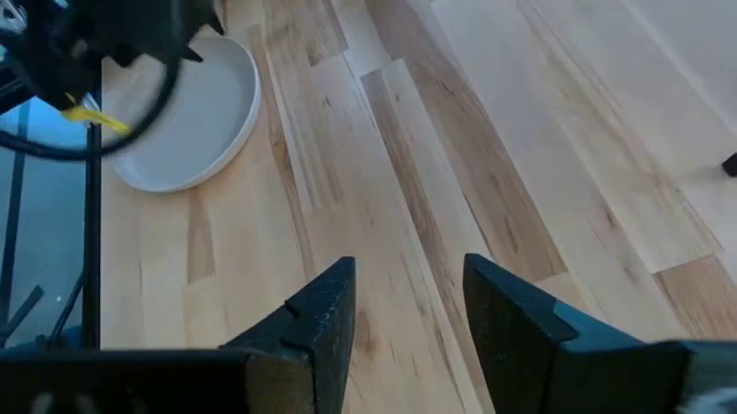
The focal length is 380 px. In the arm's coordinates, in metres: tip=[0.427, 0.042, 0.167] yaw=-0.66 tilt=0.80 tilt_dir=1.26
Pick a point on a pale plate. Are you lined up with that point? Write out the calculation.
Pale plate: at (192, 142)
Going straight down, the gripper lands at: (470, 321)
Error right in the picture: about -0.272 m
Error up in the picture: about 0.189 m
Picture right, in the arm's axes = (cos(yaw), sin(yaw)) = (cos(-0.66), sin(-0.66)) = (0.790, -0.613)
Picture up, in the arm's axes = (-sin(yaw), cos(yaw)) = (0.613, 0.790)
Move = error right * picture right + error up * picture up = -0.272 * (0.790, -0.613) + 0.189 * (0.613, 0.790) = (-0.099, 0.316) m
Target = tip + move = (0.427, 0.042) + (-0.099, 0.316) = (0.328, 0.358) m
Distance to move = sqrt((-0.099)^2 + 0.316^2) = 0.331 m
Lined up (within 0.02 m)? 0.331 >= 0.02, so no
